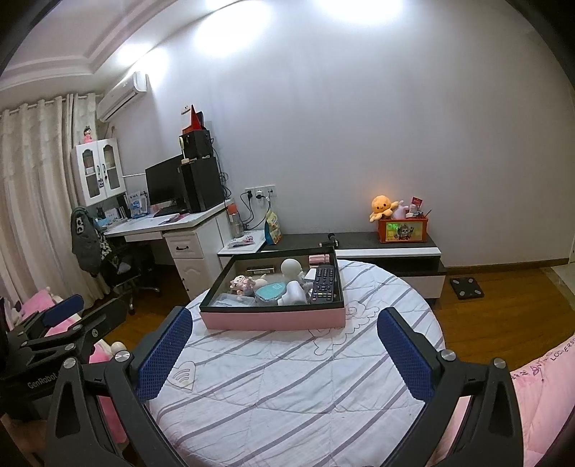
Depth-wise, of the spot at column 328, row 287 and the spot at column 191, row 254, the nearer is the spot at column 328, row 287.
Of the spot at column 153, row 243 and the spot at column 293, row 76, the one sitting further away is the spot at column 153, row 243.
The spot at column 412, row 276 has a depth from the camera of 3.8 feet.
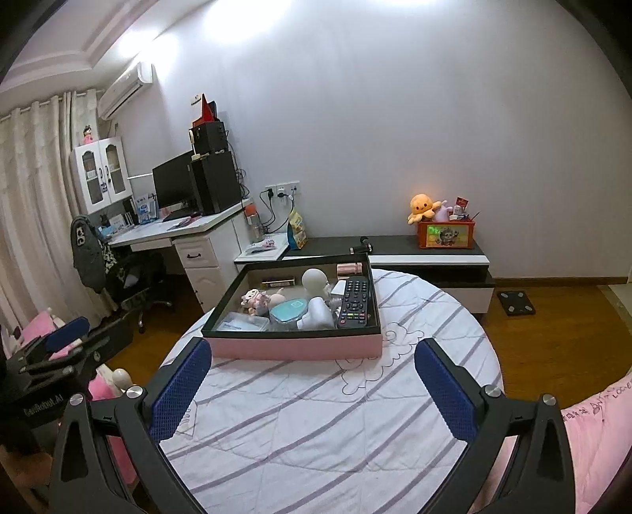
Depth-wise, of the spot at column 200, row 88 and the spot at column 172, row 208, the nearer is the spot at column 200, row 88.
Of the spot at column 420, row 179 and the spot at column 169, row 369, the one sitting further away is the spot at column 420, row 179.
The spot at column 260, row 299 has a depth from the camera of 1.5 feet.
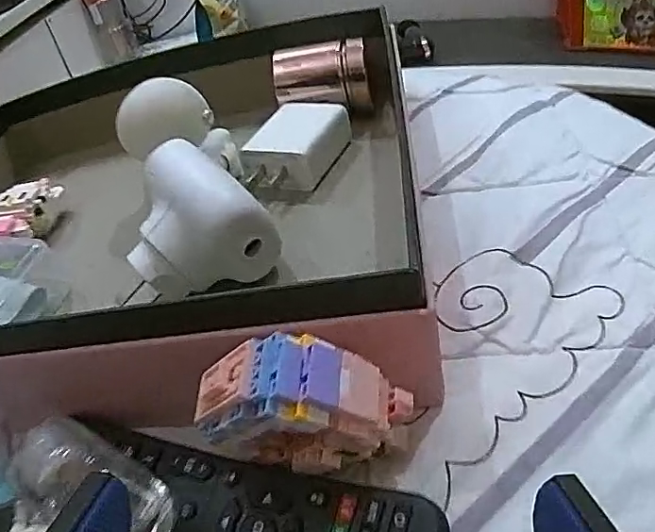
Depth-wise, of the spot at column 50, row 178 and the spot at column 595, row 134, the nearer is the spot at column 595, row 134.
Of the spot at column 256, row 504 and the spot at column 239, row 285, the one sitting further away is the spot at column 239, row 285.
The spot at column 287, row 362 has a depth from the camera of 0.5 feet.
